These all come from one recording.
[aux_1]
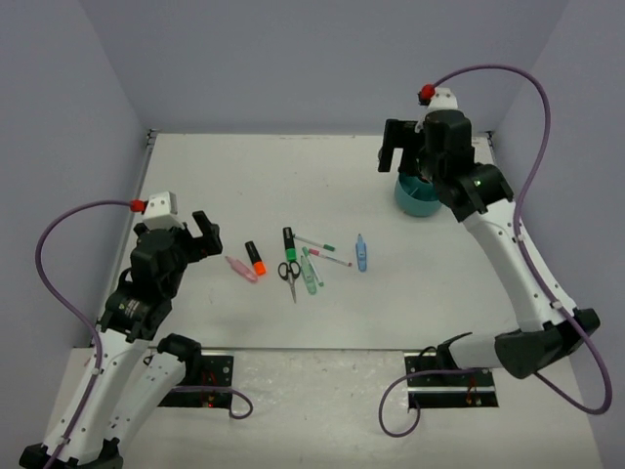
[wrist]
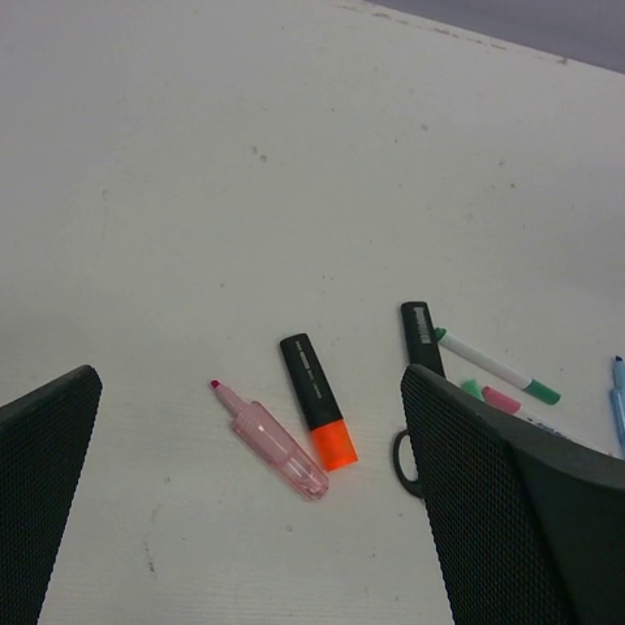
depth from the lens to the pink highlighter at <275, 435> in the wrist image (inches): 14
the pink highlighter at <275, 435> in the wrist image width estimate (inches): 1
